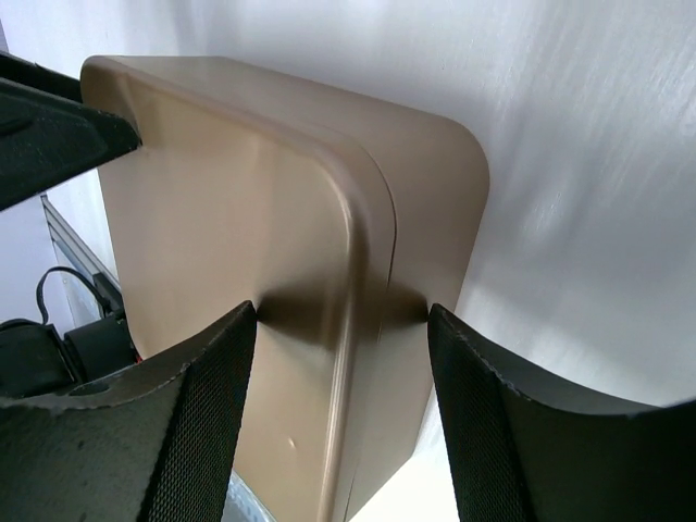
* **farther of point 107,288 and point 522,396:** Point 107,288
* **closer: point 46,353 or point 539,257:** Point 539,257
* **point 522,396–point 243,233 distance:** 9.6 centimetres
